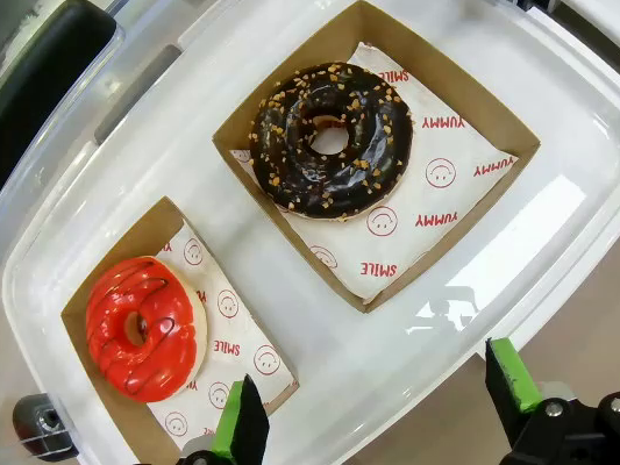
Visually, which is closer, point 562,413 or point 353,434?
point 562,413

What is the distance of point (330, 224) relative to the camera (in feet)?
0.79

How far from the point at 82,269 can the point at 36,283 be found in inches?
1.89

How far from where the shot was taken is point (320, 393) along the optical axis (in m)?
0.23

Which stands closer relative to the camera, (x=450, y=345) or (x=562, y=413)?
(x=562, y=413)

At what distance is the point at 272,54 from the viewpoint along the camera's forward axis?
0.892 ft

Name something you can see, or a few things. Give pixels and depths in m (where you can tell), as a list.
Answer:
- red donut (141, 326)
- chocolate donut (330, 138): 0.253 m

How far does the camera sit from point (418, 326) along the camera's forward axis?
0.741 ft

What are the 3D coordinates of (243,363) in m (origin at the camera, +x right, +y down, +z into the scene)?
(-0.039, 0.076, 0.237)

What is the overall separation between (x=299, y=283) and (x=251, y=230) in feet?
0.14

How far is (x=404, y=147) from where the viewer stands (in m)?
0.23

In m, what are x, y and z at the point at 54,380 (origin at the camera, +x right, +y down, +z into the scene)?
(-0.176, 0.102, 0.241)

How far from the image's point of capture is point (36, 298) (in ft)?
0.91

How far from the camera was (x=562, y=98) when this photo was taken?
0.23m

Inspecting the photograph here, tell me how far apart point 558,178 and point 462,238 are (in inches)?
2.84

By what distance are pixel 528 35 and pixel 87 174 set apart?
313 mm

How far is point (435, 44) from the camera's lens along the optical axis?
0.25 metres
